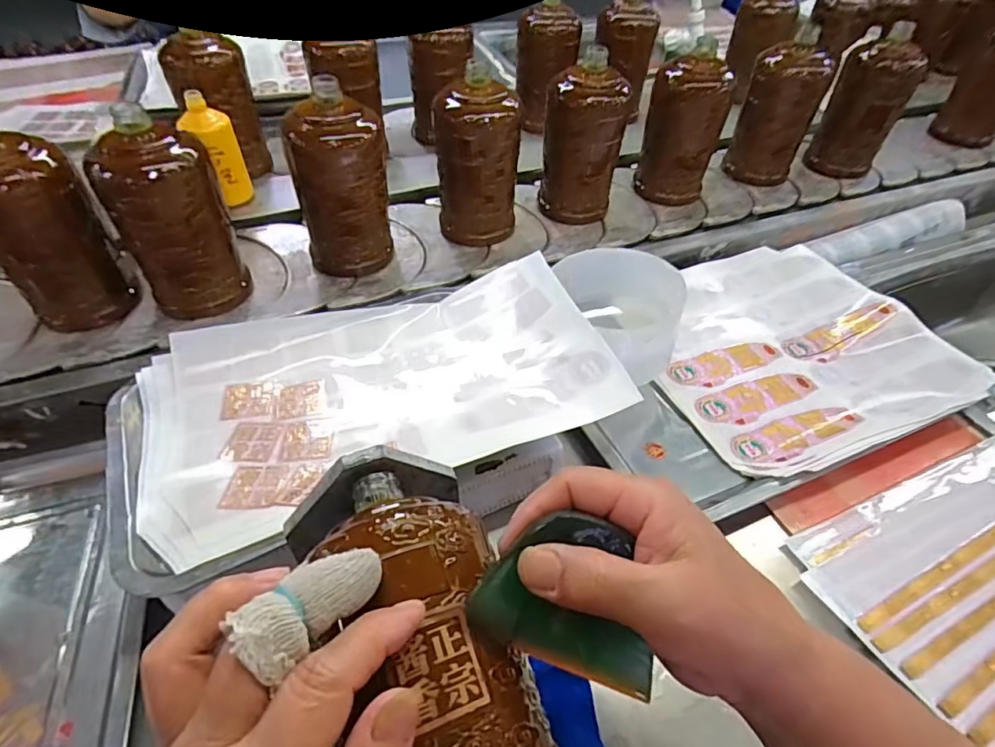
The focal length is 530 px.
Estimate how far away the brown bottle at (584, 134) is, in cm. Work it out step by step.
Edges: (595, 43), (576, 225)
Actual size: about 21.5 cm
Size in pixels = sqrt((595 - 576)^2 + (225 - 43)^2) = 183 px
Distance from the camera = focal length * actual size / size in pixels = 530 * 21.5 / 183 = 62.3 cm
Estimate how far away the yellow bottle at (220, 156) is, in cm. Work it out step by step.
Edges: (184, 91), (252, 200)
Actual size: about 14.6 cm
Size in pixels = sqrt((252 - 184)^2 + (200 - 91)^2) = 128 px
Distance from the camera = focal length * actual size / size in pixels = 530 * 14.6 / 128 = 60.5 cm
